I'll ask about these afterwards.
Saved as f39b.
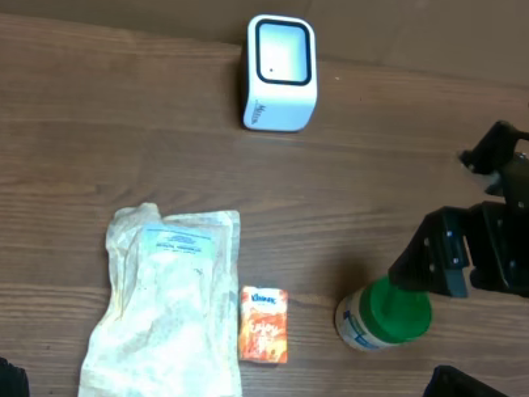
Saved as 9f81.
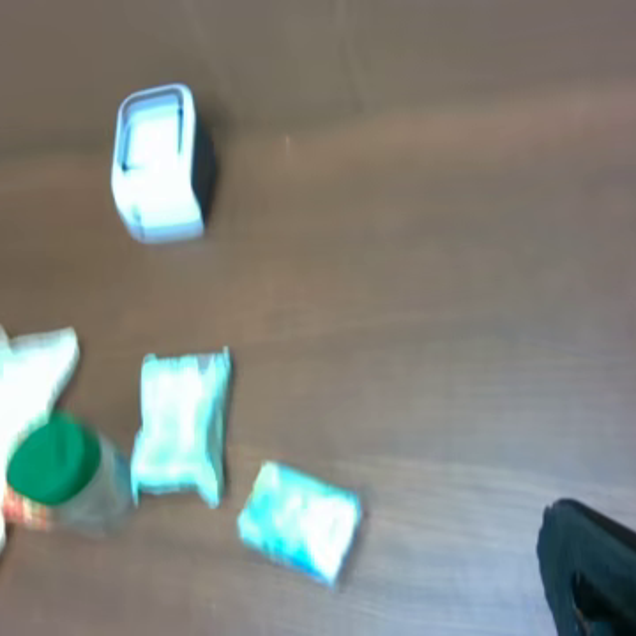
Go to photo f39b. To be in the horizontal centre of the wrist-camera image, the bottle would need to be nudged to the left.
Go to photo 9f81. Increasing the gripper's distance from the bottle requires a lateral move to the right.
